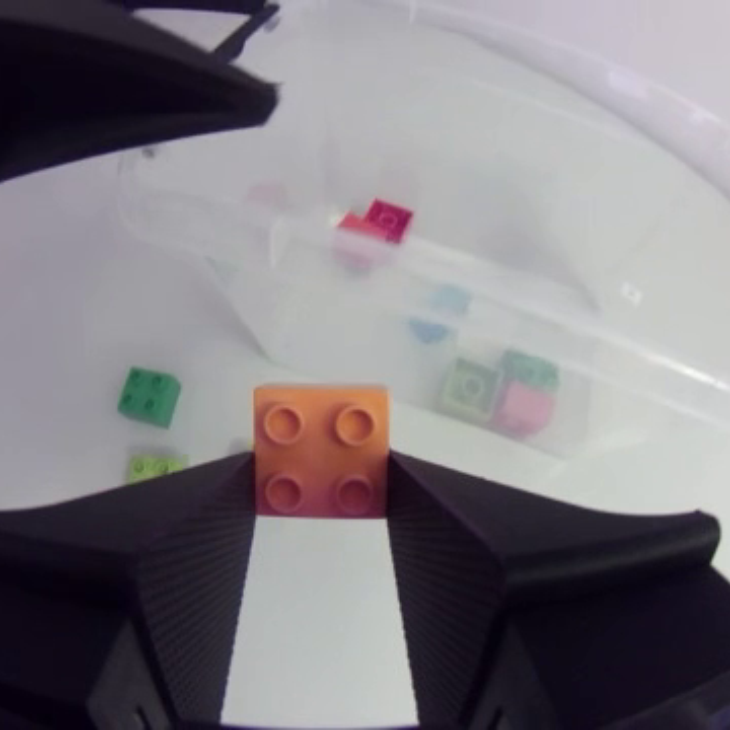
Q: Edge to edge, how wide is the orange brick near column 321, row 457? Round it.
A: About 0.03 m
